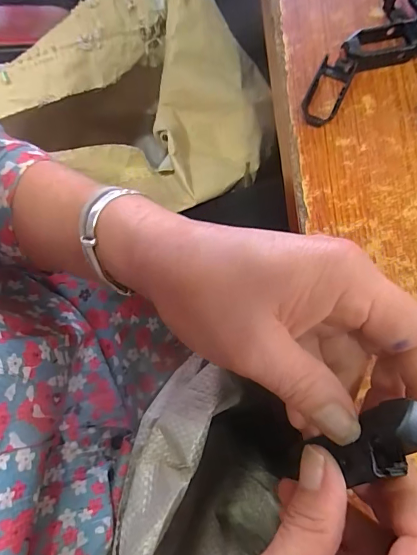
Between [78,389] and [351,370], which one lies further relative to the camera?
[78,389]

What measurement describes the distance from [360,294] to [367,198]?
0.398 feet

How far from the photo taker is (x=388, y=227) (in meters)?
0.25

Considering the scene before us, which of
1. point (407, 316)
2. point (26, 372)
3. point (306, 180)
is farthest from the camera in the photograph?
point (306, 180)

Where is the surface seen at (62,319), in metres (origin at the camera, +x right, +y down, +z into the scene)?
(-0.114, 0.035, 0.310)

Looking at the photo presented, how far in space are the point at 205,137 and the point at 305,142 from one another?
0.735ft

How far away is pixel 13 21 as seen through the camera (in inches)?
26.23

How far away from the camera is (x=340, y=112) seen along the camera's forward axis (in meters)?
0.27

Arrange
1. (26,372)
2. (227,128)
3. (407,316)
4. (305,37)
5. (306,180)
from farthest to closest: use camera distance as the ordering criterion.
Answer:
1. (227,128)
2. (305,37)
3. (306,180)
4. (26,372)
5. (407,316)

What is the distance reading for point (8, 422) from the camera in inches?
8.35

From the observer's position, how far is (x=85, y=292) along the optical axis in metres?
0.37

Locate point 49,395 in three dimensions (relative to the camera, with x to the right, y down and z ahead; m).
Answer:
(-0.101, 0.077, 0.247)

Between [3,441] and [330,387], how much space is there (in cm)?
17.3

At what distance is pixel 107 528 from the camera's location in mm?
264

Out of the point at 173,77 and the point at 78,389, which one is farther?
the point at 173,77

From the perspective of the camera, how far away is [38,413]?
0.23m

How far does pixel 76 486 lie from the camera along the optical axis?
27.1 centimetres

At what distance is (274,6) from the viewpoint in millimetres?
306

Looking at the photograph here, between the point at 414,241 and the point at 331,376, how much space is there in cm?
12.2

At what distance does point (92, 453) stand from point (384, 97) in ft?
1.08

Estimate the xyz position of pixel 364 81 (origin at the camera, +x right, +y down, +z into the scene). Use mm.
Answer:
(104, -128, 285)

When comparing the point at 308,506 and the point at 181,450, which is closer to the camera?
the point at 308,506

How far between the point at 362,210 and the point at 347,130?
0.06m
